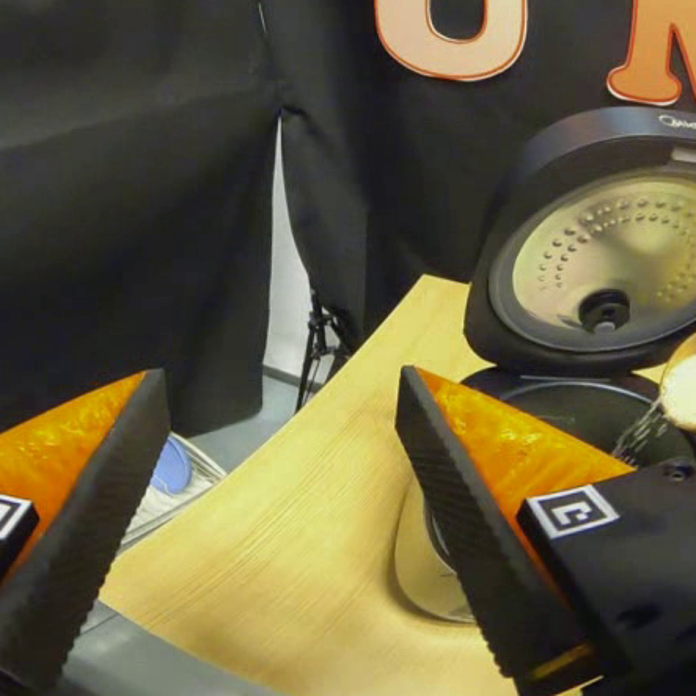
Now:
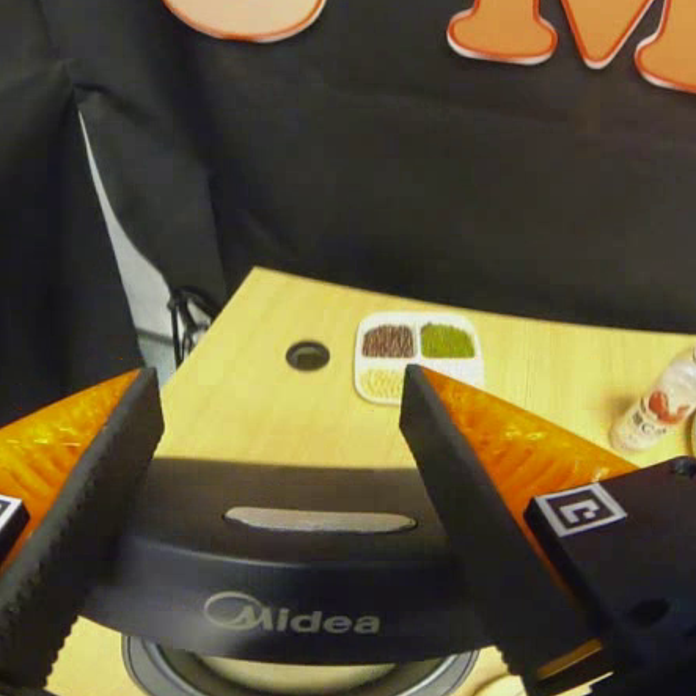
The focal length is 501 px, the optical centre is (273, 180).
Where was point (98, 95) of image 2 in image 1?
[298, 117]
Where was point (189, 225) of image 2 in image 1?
[349, 244]
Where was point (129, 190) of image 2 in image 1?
[308, 204]
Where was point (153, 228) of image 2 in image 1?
[319, 241]
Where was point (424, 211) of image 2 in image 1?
hidden
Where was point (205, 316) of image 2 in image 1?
[336, 337]
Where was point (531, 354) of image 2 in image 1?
hidden
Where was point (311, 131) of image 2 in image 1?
[493, 155]
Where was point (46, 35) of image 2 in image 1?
[265, 57]
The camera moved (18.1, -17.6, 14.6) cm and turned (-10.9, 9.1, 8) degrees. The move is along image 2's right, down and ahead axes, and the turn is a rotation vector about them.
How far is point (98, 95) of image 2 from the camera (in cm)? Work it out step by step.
Same point in image 1: (298, 117)
Lens distortion: too large to triangulate
Estimated depth ≈ 90.7 cm
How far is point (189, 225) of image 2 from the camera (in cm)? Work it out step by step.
Same point in image 1: (349, 244)
Lens distortion: too large to triangulate
Estimated depth ≈ 104.8 cm
